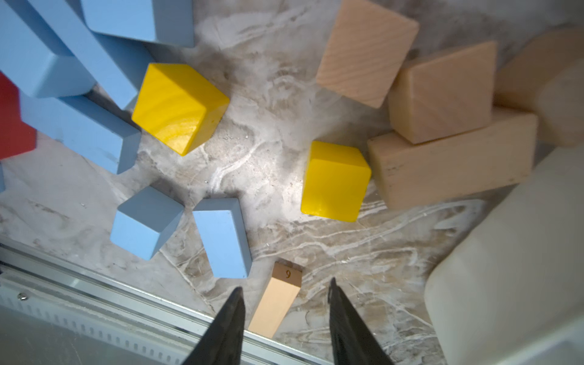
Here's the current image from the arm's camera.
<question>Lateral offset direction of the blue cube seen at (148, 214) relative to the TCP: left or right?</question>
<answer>left</answer>
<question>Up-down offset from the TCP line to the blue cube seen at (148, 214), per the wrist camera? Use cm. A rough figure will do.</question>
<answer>up by 1 cm</answer>
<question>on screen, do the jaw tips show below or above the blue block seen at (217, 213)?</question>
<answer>below</answer>
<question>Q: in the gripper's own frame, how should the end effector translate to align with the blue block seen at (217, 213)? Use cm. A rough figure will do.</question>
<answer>left by 5 cm / up by 1 cm</answer>
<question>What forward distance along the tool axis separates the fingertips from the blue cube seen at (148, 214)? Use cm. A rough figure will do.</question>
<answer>5 cm</answer>
